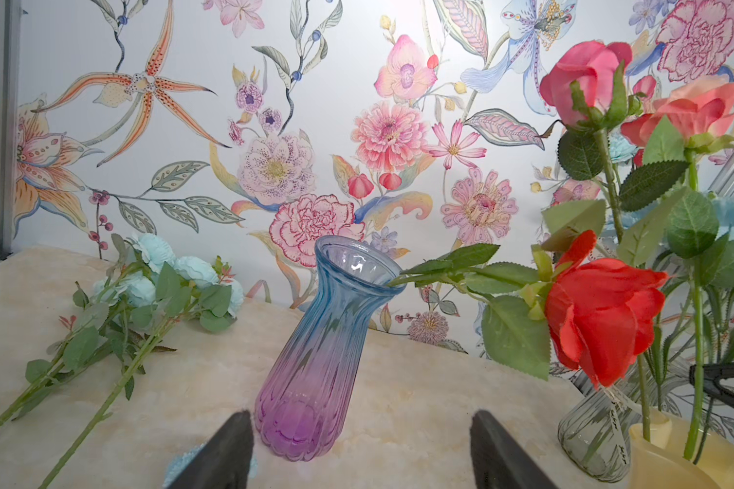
To reach the blue spray near x=173, y=269, the hand has to go left.
To be level with the blue spray near x=173, y=269, the gripper must still advance 0.30 meters.
